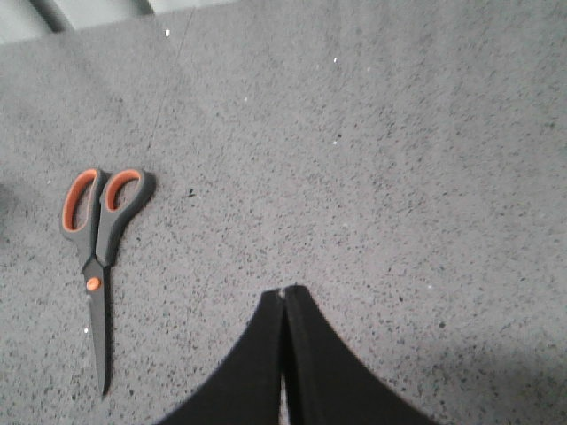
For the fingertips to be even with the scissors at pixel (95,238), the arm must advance 21.7 centimeters.
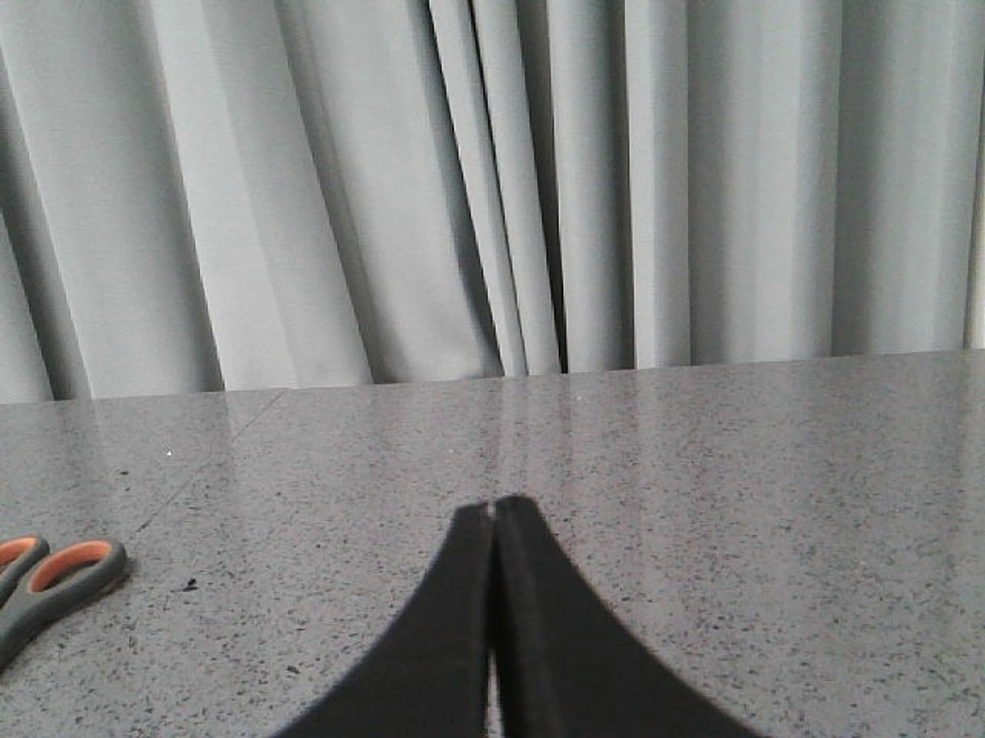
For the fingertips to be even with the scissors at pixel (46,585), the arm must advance 20.1 centimeters.
